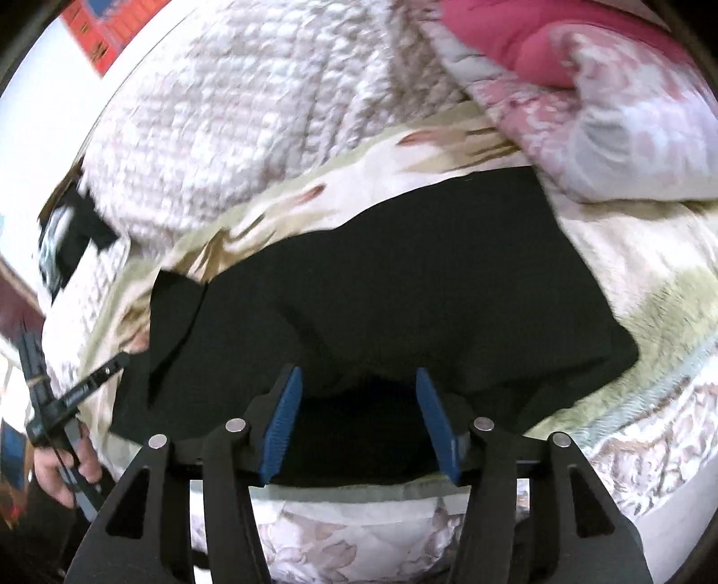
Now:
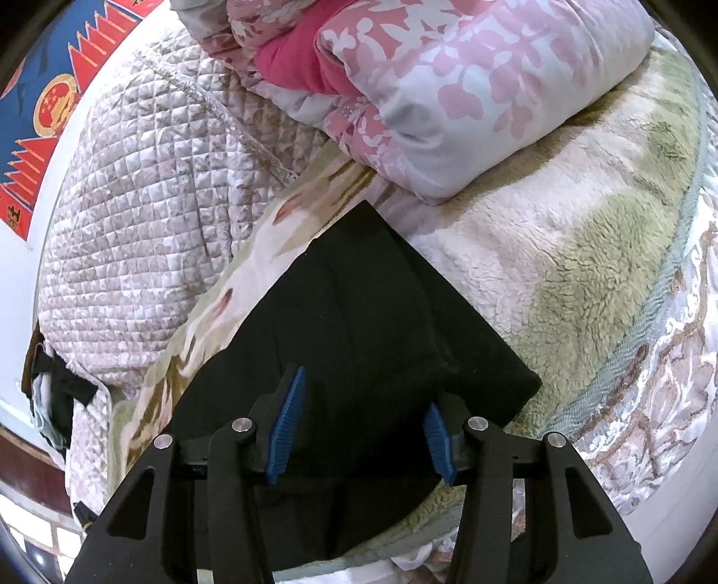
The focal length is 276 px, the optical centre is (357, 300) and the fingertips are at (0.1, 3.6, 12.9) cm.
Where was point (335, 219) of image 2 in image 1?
[477, 168]
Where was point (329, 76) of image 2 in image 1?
[527, 56]
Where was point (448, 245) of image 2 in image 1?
[587, 235]
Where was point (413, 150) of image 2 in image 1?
[594, 153]
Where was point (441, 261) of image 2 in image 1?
[579, 244]
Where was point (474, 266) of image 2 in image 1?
[607, 259]
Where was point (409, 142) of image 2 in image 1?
[593, 146]
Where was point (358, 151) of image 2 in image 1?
[514, 125]
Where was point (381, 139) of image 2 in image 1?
[547, 127]
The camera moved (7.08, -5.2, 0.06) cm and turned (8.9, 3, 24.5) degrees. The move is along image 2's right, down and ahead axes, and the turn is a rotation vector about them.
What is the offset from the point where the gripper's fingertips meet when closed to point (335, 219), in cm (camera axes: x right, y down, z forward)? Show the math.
Match in image 1: (477, 168)
Lens distortion: too large to triangulate
Estimated depth ≈ 27.7 cm
Right of the camera ≈ -2.3 cm
Down from the camera ≈ -8.4 cm
From the fingertips = (right, down, depth) − fingertips = (-2.3, -8.4, 27.7) − (0.1, 3.6, 12.9) = (-2.4, -12.0, 14.8) cm
Between the fingers? no
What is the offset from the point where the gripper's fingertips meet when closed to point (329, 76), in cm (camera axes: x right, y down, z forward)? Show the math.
Match in image 1: (527, 56)
Lens distortion: too large to triangulate
Estimated depth ≈ 19.6 cm
Right of the camera ≈ -2.7 cm
Down from the camera ≈ -21.2 cm
From the fingertips = (right, down, depth) − fingertips = (-2.7, -21.2, 19.6) − (0.1, 3.6, 12.9) = (-2.8, -24.8, 6.7) cm
Between the fingers? no
